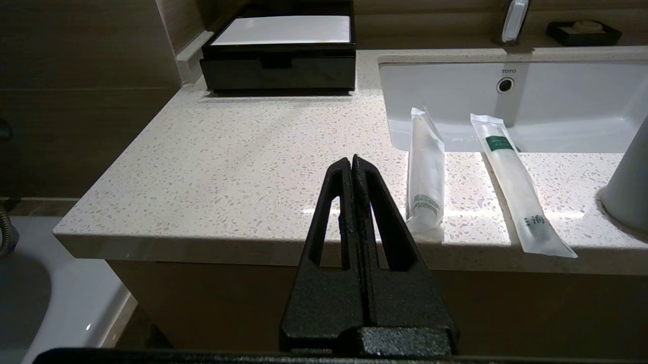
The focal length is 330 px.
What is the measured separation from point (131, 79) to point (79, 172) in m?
0.279

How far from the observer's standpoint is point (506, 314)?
0.342 meters

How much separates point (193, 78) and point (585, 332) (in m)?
0.615

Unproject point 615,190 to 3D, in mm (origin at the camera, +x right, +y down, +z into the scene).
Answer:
(247, 4, 276)

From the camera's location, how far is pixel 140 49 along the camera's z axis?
0.485 m

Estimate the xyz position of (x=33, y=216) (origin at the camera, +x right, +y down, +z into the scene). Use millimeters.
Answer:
(-570, 62, 641)

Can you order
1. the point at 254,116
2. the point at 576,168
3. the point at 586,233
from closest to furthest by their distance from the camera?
the point at 586,233
the point at 576,168
the point at 254,116

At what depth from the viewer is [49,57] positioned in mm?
505

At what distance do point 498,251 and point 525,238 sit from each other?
0.082ft

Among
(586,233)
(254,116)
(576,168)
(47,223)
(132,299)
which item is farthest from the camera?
(47,223)

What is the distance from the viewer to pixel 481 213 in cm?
29.1

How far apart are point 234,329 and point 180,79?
0.379 m

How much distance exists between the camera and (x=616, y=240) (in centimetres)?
26.2

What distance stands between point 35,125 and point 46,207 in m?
0.203

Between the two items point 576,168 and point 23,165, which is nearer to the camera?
point 576,168

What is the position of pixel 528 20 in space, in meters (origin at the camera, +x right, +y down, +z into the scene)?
(0.390, -0.314, 0.622)

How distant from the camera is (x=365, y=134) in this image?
394mm

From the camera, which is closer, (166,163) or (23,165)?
(166,163)

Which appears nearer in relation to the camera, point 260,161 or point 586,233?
point 586,233

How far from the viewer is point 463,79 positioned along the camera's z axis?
60.3 centimetres

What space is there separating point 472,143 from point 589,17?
319 millimetres

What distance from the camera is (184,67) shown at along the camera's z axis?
50.3cm

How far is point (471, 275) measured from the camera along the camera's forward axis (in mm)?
300
